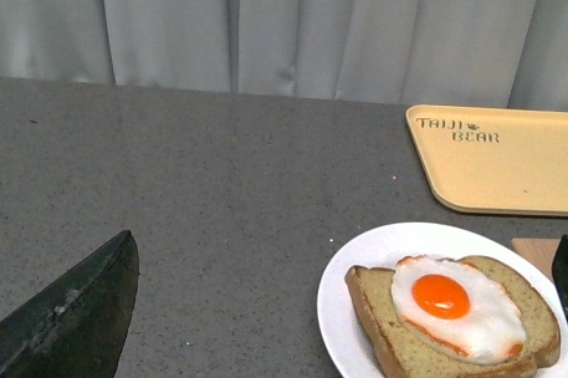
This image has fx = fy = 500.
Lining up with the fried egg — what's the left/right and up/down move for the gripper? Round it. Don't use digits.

Ten centimetres to the right and twenty centimetres down.

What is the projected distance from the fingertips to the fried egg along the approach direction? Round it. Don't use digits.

Sixteen centimetres.

